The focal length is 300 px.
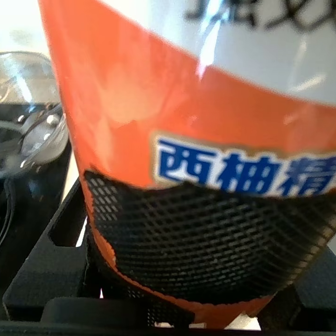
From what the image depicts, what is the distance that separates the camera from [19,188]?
1.153 feet

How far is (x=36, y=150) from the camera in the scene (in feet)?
1.15

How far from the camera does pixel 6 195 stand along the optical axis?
0.35 metres

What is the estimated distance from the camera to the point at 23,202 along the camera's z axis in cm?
34.4

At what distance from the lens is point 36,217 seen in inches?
13.19

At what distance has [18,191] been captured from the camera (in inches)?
13.79

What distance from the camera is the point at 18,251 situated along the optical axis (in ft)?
1.06

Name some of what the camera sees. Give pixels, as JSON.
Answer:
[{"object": "orange-and-white bottle", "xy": [134, 93]}]
